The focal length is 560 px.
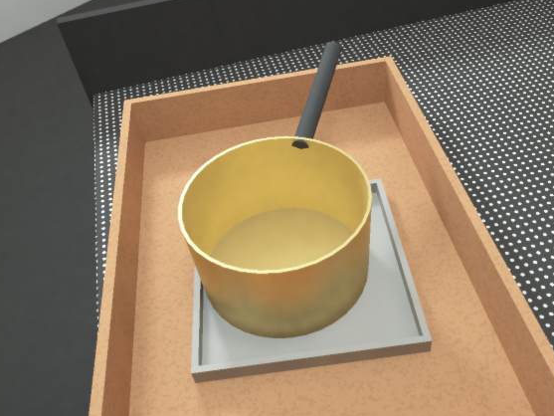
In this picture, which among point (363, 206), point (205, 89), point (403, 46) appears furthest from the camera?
point (403, 46)

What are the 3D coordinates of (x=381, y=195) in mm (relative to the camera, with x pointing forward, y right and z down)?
(698, 131, -16)

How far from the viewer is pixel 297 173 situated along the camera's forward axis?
0.677 metres

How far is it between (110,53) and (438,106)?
1.786ft

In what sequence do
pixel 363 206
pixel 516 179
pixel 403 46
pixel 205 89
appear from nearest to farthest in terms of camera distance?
1. pixel 363 206
2. pixel 516 179
3. pixel 205 89
4. pixel 403 46

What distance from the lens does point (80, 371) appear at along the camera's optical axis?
151.6 centimetres

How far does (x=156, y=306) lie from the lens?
64.1cm

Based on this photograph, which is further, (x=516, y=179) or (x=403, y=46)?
(x=403, y=46)

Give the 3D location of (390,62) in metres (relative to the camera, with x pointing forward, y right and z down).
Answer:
(0.818, 0.167, -0.214)

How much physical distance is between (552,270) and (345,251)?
26.2 centimetres

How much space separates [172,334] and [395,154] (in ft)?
1.283

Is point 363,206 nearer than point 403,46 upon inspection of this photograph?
Yes

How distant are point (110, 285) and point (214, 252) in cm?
14.2

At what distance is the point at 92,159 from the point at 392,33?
1.485 meters

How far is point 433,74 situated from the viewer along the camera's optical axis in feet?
3.007

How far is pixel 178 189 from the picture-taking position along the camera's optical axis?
2.558 ft

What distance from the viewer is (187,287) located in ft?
2.151

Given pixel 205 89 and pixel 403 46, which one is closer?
pixel 205 89

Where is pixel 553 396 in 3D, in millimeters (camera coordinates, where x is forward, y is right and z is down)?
(460, 232, 158)

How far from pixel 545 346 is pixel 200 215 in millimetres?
376

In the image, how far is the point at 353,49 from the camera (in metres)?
1.000

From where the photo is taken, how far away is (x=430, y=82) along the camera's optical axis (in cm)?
90.1

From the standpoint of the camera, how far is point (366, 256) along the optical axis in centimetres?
58.8
